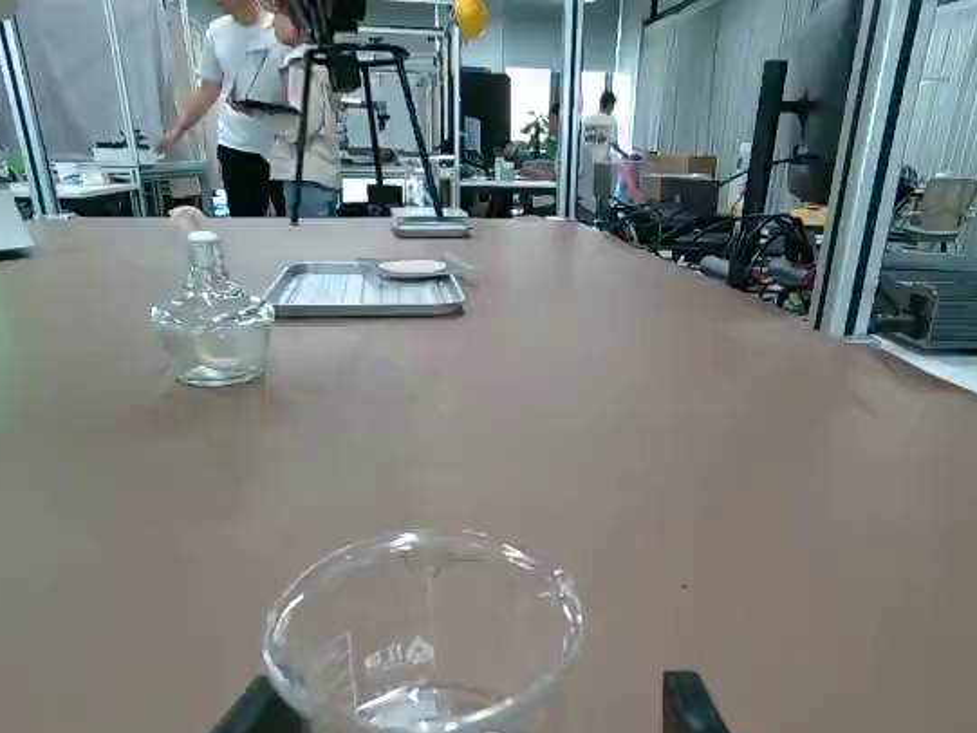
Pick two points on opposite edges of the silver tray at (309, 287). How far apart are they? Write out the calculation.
Actual size ≈ 20.3 cm
Edge pixels: (268, 288), (461, 288)
Apparent size = 461 - 268 = 193 px
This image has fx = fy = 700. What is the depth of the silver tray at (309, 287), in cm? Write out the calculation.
Distance from the camera = focal length * actual size / apparent size = 700 * 20.3 / 193 = 73.6 cm
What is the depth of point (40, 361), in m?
0.513
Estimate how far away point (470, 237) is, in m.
1.318
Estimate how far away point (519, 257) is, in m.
1.080
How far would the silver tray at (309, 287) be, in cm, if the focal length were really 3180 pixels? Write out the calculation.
Distance from the camera = focal length * actual size / apparent size = 3180 * 20.3 / 193 = 334.5 cm
